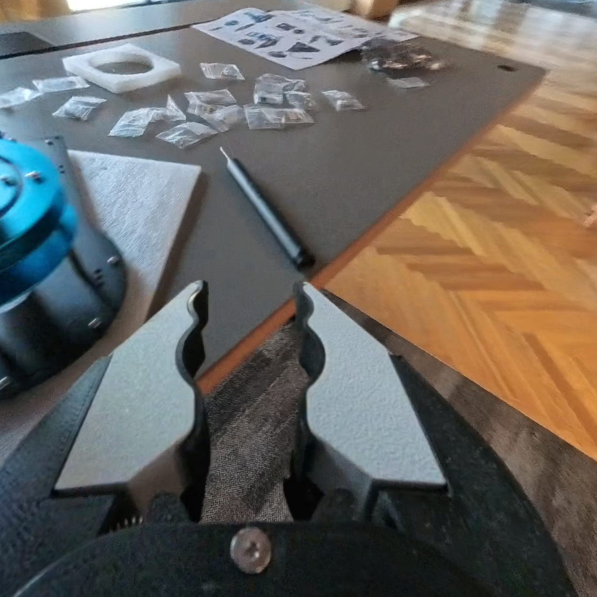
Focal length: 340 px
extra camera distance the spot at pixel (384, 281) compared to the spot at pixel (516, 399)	32.1 centimeters
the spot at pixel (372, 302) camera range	170.2 centimeters
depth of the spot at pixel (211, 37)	65.1 centimeters
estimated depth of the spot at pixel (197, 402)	7.6 centimeters
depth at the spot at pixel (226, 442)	114.6 centimeters
